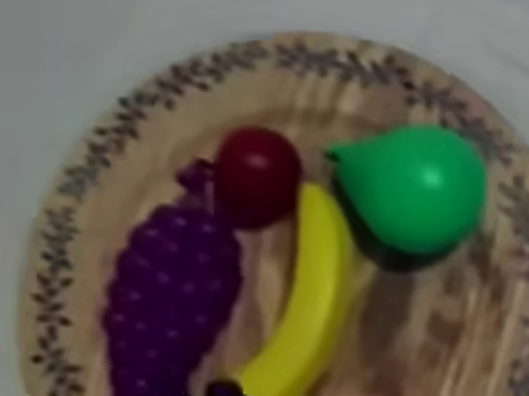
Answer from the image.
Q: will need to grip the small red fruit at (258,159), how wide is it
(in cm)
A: 5 centimetres
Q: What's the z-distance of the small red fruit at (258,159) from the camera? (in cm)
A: 38 centimetres
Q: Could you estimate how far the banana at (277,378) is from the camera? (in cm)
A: 36 centimetres
